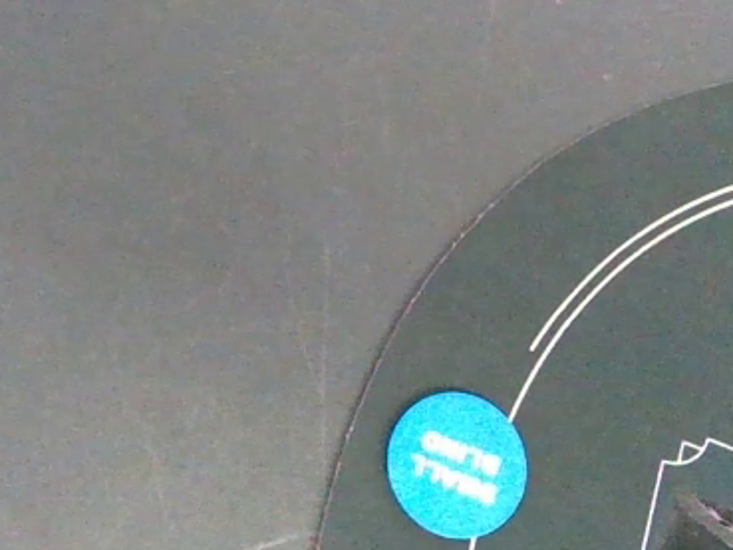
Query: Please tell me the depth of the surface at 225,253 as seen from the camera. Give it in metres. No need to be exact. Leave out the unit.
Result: 0.28
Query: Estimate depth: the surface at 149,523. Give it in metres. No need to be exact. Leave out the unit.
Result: 0.25
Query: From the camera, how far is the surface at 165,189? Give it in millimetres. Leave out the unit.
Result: 286
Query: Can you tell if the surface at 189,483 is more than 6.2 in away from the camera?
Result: Yes.
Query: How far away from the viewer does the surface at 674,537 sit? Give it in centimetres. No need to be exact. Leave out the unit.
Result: 9
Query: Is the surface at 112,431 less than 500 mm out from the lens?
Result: Yes.
